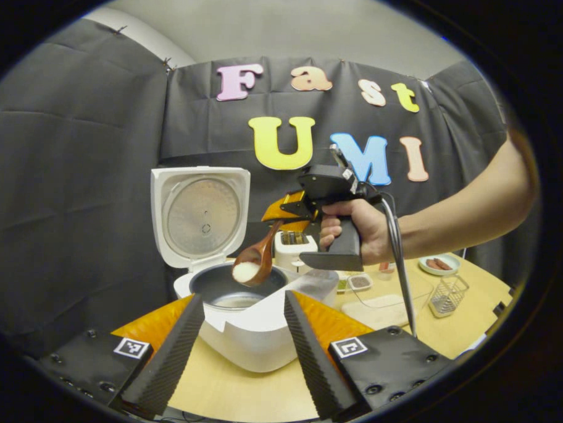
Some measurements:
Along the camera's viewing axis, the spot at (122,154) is 62.7 centimeters out.
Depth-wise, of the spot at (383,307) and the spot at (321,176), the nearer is the spot at (321,176).
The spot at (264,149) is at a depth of 90.4 centimeters.
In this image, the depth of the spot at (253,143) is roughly 90.5 centimeters.
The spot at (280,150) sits 92.5 centimeters from the camera.
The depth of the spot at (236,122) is 87.8 centimeters.
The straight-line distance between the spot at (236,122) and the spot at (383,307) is 105.9 centimeters.
